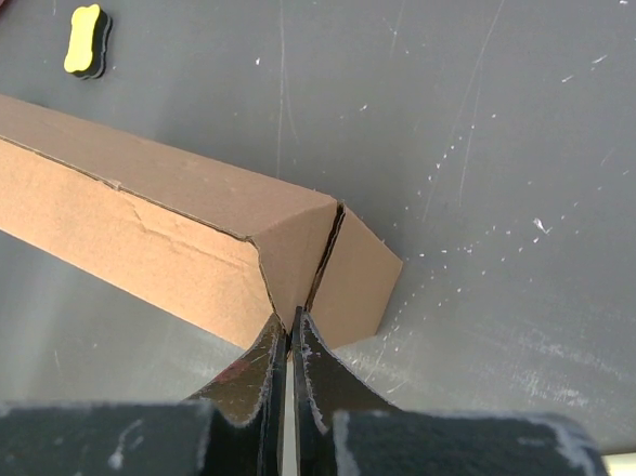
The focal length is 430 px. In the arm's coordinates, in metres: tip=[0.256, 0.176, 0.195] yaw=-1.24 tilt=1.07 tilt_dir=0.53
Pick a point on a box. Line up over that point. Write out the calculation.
Box: pixel (221, 243)
Spot straight below the gripper: (361, 326)
Error right in the image ≈ -0.024 m
Error up in the image ≈ 0.027 m
Image right, in the arm's axes = (cos(yaw), sin(yaw)) = (cos(-1.24), sin(-1.24)) = (0.325, -0.946)
Image up, in the arm's axes = (-sin(yaw), cos(yaw)) = (0.946, 0.325)
Move = error right × image right + error up × image up = -0.024 × (0.325, -0.946) + 0.027 × (0.946, 0.325) = (0.018, 0.031) m
New position = tip + move = (0.256, 0.176) + (0.018, 0.031) = (0.274, 0.207) m
Distance to move = √(0.018² + 0.031²) = 0.036 m
Lined up to begin with (within 0.02 m)? 0.036 ≥ 0.02, so no
